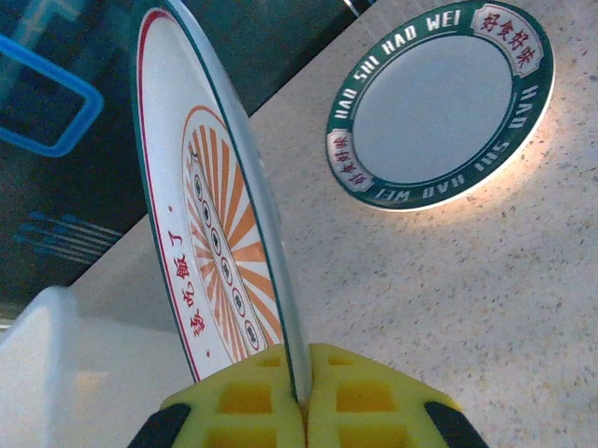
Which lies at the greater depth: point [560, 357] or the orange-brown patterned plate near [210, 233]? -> Point [560, 357]
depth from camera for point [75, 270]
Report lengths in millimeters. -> 681mm
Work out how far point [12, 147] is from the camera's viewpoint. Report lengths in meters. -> 0.447m
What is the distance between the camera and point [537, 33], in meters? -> 0.243m
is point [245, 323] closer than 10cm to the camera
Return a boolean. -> False
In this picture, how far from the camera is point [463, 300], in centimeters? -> 24.1cm
